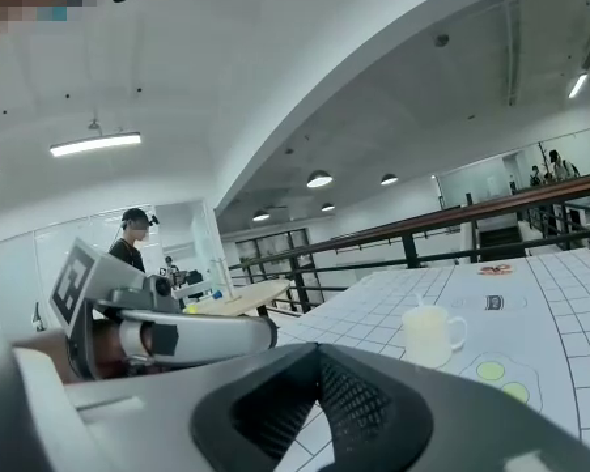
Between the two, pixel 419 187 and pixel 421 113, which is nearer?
pixel 421 113

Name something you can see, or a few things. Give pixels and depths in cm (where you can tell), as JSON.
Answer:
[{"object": "cup", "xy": [432, 334], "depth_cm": 24.7}, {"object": "railing", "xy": [523, 212]}]

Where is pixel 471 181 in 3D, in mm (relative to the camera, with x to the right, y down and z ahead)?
(4971, -1662, 4300)

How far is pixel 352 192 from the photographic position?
6564mm

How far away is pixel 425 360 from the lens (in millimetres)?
252

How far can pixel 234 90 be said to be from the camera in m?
2.380

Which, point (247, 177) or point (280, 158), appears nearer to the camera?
point (247, 177)

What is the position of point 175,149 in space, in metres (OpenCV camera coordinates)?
(-2.157, -1.552, 3.218)

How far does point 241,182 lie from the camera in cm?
271.5

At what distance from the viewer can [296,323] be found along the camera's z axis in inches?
25.34

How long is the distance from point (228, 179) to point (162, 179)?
4.295 ft

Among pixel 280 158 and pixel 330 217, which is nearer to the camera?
pixel 280 158

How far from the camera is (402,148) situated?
516.1 centimetres

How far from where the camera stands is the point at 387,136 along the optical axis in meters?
4.618

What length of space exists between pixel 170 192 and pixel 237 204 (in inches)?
103.55

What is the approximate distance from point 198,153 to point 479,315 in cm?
420.3

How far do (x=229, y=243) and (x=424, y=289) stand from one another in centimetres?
566.9

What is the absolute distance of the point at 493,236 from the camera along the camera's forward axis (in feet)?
11.770
